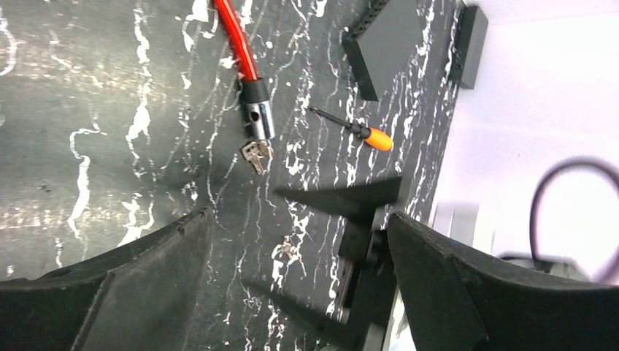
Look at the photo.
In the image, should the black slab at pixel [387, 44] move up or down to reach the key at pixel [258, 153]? Down
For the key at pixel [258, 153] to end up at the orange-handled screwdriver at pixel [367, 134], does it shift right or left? Right
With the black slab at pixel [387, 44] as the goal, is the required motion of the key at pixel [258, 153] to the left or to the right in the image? Right
